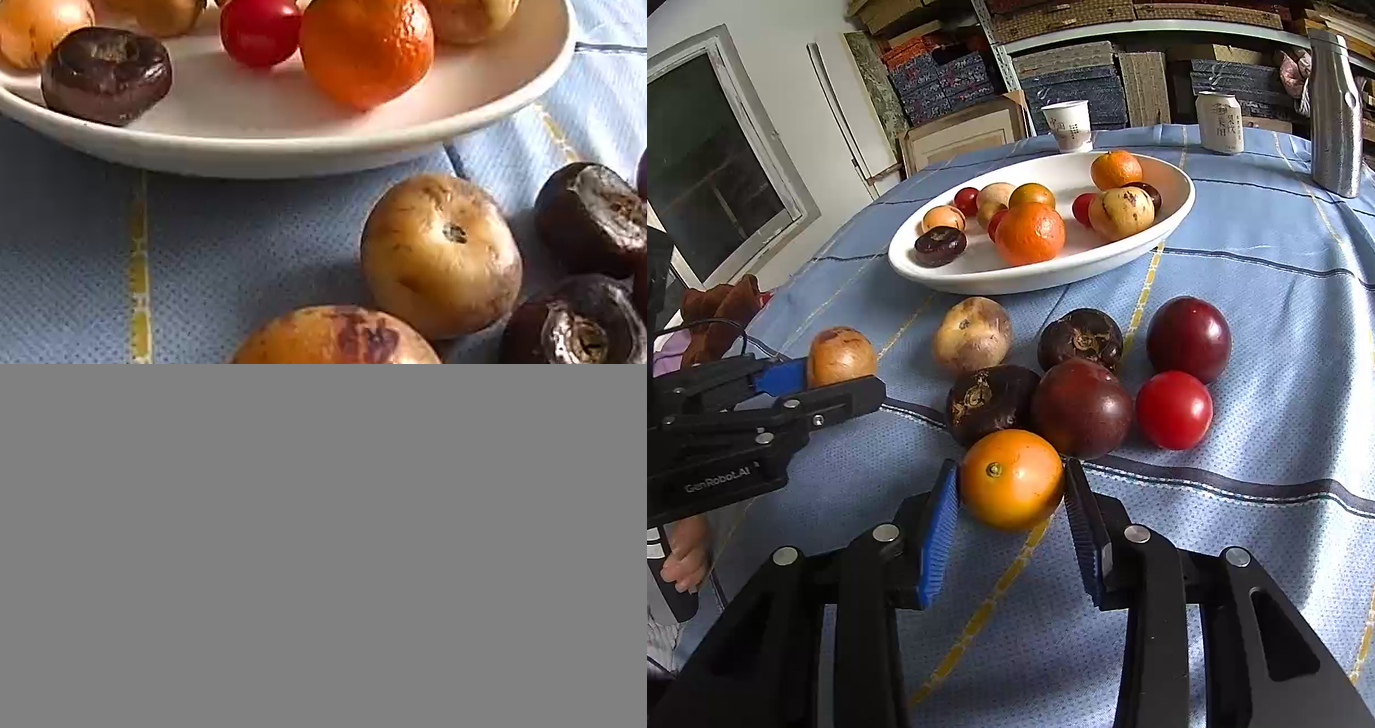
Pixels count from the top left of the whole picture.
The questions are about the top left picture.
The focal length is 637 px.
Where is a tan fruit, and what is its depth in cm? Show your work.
Pixel: (442, 253)
Opposite edges: (406, 177), (469, 334)
Size in pixels = √((469 - 406)² + (334 - 177)²) = 169 px
Actual size ≈ 4.3 cm
Depth = focal length · actual size / size in pixels = 637 · 4.3 / 169 = 16.2 cm
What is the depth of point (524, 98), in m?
0.18
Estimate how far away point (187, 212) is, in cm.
19.2
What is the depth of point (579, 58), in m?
0.27
